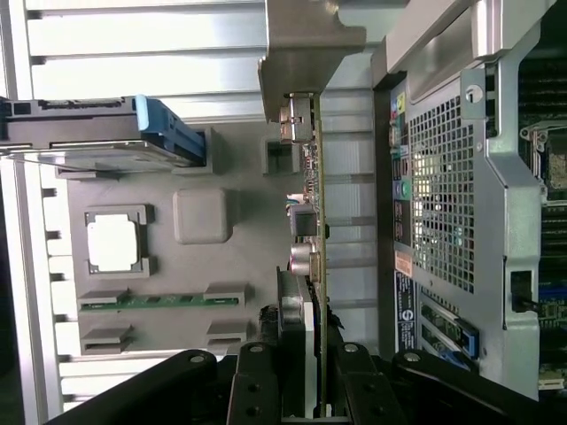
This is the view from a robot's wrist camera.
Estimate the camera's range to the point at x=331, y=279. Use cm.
It's about 33.3 centimetres away.
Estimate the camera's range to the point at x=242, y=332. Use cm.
It's about 30.5 centimetres away.
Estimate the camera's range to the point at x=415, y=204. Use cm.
It's about 26.5 centimetres away.
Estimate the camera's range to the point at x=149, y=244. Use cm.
It's about 32.0 centimetres away.
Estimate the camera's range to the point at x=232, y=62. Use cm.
It's about 31.7 centimetres away.
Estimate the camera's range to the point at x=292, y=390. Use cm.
It's about 11.5 centimetres away.
